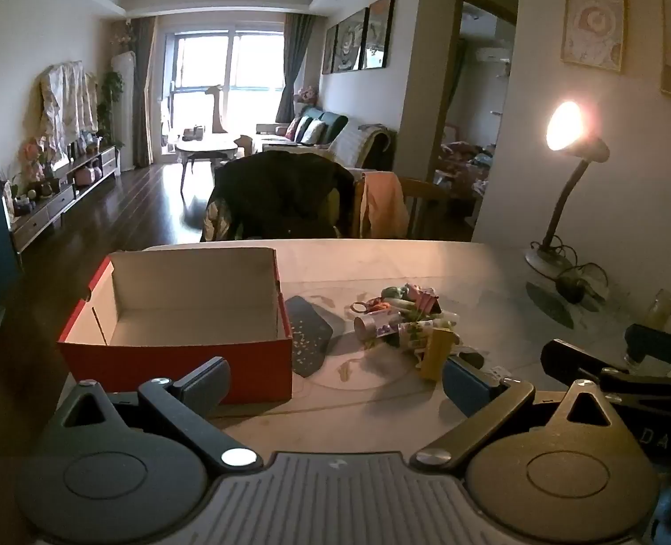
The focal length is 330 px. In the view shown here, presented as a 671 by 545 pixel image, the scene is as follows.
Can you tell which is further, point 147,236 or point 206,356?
point 147,236

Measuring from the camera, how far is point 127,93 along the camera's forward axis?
337.8 centimetres

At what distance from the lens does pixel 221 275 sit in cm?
51.0

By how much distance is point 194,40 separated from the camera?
367.6 centimetres

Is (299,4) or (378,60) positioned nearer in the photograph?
(378,60)

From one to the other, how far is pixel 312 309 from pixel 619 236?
99.2 centimetres

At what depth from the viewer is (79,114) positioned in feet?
8.356

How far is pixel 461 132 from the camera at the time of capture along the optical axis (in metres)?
4.744

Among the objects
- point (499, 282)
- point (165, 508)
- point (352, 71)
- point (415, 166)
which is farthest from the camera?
point (352, 71)

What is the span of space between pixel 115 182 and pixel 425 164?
3.758m

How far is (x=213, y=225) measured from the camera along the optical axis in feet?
4.444

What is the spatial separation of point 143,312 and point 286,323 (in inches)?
11.84

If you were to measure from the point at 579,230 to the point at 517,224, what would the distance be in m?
0.316

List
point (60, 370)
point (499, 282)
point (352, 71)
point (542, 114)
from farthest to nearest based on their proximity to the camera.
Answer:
1. point (352, 71)
2. point (60, 370)
3. point (542, 114)
4. point (499, 282)

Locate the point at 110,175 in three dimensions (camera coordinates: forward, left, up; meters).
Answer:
(3.649, 3.079, 1.346)

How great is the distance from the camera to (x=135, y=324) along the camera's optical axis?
468mm

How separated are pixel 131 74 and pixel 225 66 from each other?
4.601 ft

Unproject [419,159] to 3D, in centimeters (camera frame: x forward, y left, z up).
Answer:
(232.0, -62.7, 84.5)

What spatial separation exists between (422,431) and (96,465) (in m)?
0.400

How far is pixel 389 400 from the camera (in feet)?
1.369

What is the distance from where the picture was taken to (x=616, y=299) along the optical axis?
0.738m

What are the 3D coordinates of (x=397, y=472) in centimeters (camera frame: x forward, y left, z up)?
(5.5, -1.2, -3.8)

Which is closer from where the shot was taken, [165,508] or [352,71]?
[165,508]
